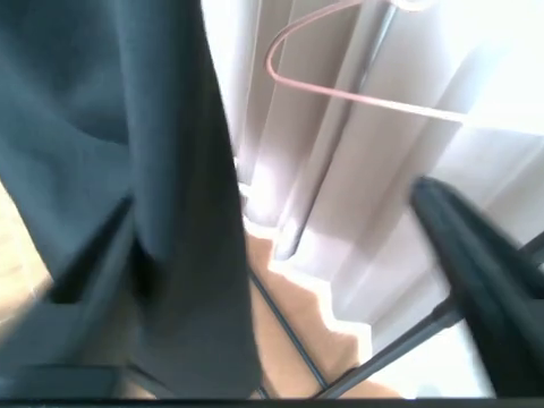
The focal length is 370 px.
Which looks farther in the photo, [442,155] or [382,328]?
[382,328]

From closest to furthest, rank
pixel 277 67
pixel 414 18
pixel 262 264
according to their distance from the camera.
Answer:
pixel 414 18 < pixel 277 67 < pixel 262 264

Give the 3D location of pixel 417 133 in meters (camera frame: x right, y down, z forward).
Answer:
(0.266, -0.130, 0.673)

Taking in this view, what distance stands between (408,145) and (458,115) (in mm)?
127

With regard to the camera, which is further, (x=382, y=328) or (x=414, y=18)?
(x=382, y=328)

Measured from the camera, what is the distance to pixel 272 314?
43.97 inches

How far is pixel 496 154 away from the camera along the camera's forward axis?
56.6 cm

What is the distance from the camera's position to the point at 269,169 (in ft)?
3.800

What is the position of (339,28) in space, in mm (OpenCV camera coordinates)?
(127, -331, 689)

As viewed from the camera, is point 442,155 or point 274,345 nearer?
point 442,155

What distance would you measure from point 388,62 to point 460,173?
23.2cm

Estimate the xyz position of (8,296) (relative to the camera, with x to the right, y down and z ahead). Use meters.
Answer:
(-0.784, 0.275, 1.050)

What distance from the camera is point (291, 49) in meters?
0.827

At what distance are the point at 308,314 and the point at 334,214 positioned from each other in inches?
13.21

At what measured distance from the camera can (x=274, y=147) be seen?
1.082 meters

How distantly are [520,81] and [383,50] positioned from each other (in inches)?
9.04

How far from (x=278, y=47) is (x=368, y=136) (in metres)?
0.303

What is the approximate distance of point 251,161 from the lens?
1193 millimetres

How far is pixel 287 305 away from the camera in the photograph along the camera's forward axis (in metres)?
1.138

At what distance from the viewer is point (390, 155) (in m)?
0.753

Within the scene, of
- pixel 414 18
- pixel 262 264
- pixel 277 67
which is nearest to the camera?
pixel 414 18

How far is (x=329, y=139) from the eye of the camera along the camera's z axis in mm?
881

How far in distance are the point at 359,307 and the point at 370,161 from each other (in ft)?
1.734
